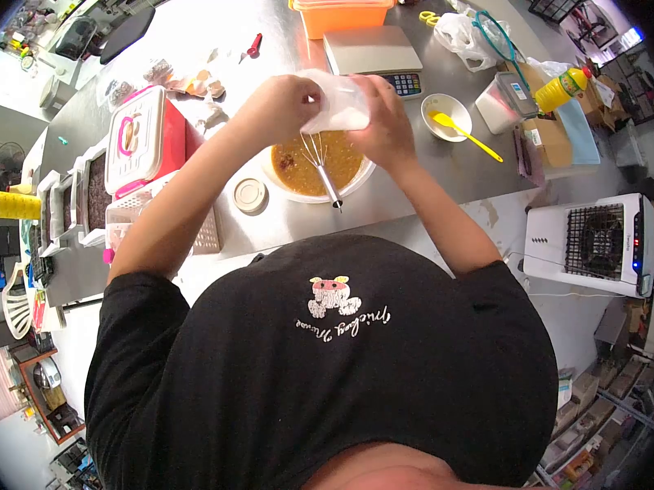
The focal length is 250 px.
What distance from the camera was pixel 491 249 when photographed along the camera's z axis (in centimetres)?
30.4

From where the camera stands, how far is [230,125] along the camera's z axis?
0.660ft

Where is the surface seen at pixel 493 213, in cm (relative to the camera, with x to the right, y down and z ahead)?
(108.1, -21.1, 135.7)

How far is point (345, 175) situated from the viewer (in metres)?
0.496

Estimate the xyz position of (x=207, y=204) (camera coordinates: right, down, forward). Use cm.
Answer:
(-11.6, -4.0, 22.1)

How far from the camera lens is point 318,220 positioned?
2.093ft

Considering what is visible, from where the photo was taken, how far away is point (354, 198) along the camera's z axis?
66.0cm

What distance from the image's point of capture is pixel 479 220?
137.3 centimetres

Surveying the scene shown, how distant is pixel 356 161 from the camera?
1.636 feet

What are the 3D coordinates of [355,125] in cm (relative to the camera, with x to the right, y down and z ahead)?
(4.1, -16.8, 32.4)

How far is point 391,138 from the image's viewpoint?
0.298 m

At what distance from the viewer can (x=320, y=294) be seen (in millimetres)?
211
